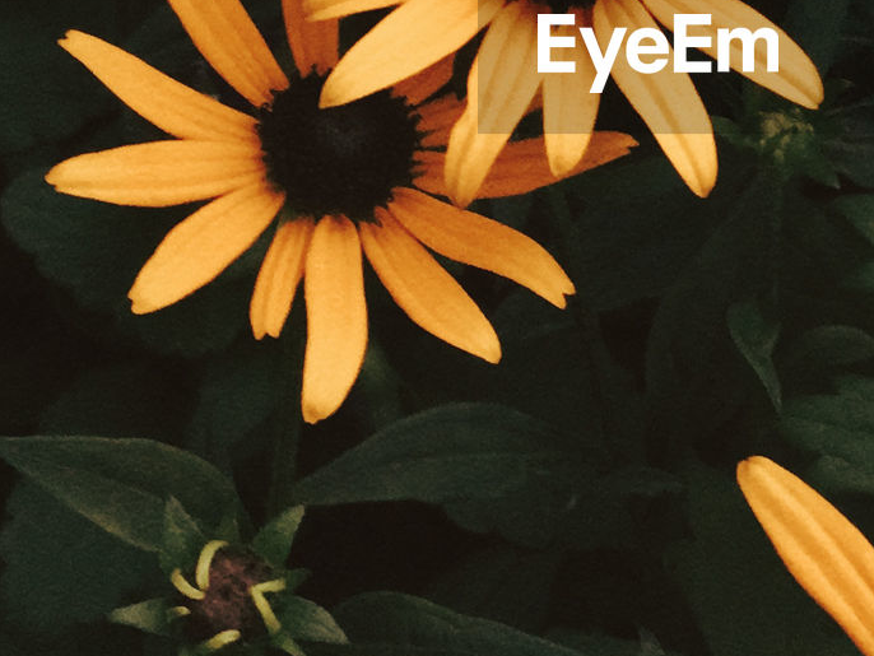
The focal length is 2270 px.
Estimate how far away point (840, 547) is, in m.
0.22
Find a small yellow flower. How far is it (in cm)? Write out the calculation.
Pixel: (301, 170)
Endpoints: (70, 32), (496, 340)
Apparent size = √((496 - 70)² + (340 - 32)²) = 526 px
True size ≈ 5.5 cm
Depth = focal length · true size / apparent size = 2270 · 5.5 / 526 = 23.7 cm
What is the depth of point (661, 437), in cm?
28.1
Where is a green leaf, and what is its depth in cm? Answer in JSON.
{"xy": [126, 484], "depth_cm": 23.1}
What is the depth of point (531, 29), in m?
0.23
